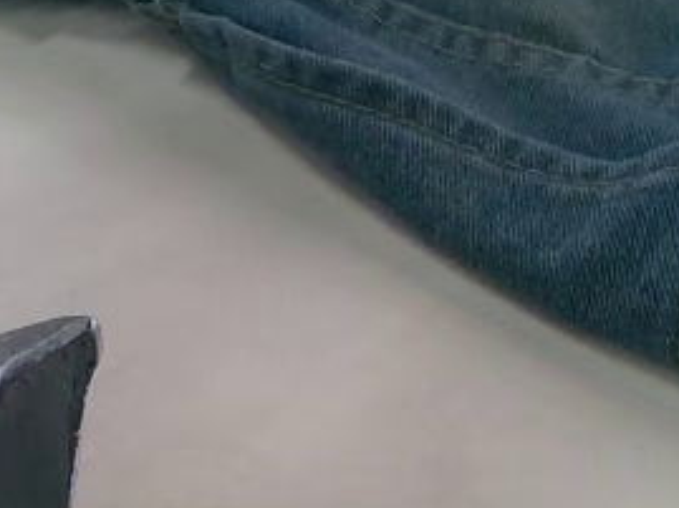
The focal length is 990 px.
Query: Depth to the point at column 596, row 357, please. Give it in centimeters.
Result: 17.5cm
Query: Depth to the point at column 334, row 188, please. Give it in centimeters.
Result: 21.1cm
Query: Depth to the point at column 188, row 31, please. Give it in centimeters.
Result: 23.8cm
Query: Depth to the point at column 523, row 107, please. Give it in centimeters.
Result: 21.5cm
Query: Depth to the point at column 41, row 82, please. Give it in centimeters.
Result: 23.8cm
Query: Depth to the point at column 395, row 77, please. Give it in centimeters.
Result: 22.1cm
